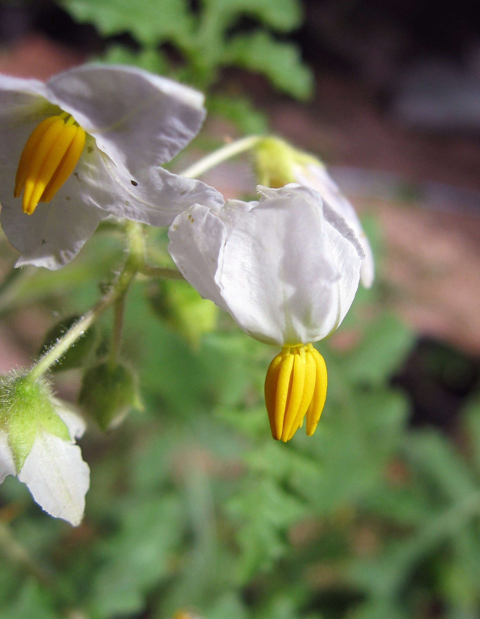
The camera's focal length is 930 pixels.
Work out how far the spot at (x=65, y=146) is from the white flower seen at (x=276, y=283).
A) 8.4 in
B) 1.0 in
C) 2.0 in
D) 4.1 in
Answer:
B)
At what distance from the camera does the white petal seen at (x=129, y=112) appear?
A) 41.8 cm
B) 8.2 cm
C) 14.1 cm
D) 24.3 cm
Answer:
B)
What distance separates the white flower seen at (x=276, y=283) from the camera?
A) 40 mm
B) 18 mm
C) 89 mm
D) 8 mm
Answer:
C)
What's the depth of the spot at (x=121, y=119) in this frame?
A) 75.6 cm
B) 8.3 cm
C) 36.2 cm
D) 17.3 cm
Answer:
B)
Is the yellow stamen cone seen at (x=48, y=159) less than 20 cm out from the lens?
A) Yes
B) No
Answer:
A)
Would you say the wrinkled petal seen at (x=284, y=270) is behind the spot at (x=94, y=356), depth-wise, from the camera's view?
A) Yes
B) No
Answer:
B)
